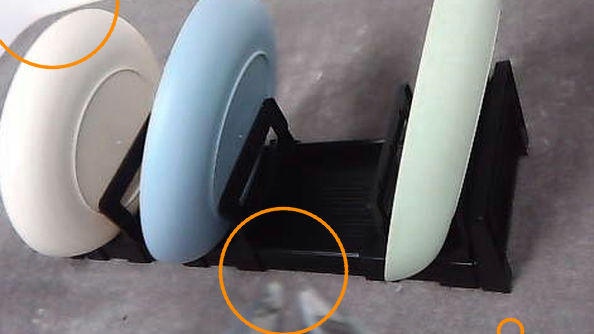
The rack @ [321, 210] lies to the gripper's right.
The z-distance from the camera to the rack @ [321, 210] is 44.6 cm.
